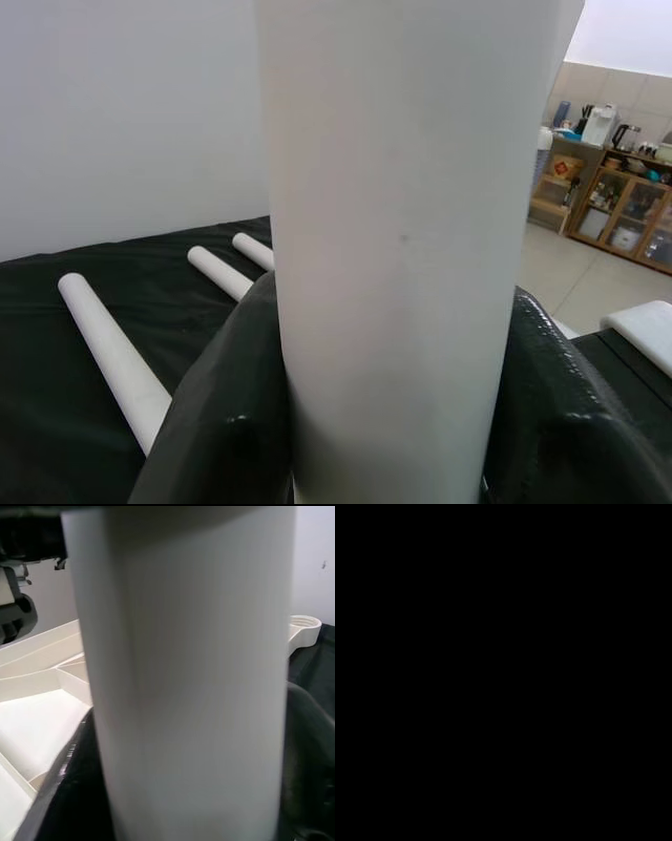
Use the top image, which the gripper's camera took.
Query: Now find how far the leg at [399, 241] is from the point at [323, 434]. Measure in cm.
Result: 3.0 centimetres
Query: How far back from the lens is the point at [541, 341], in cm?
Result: 6.4 centimetres
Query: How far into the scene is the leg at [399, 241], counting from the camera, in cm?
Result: 5.2 centimetres
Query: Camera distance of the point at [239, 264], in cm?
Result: 59.8 centimetres
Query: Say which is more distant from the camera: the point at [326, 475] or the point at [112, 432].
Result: the point at [112, 432]
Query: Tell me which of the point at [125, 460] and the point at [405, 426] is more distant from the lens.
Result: the point at [125, 460]
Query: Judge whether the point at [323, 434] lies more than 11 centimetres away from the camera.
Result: no
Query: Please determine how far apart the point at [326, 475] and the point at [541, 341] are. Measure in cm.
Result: 3.8 centimetres
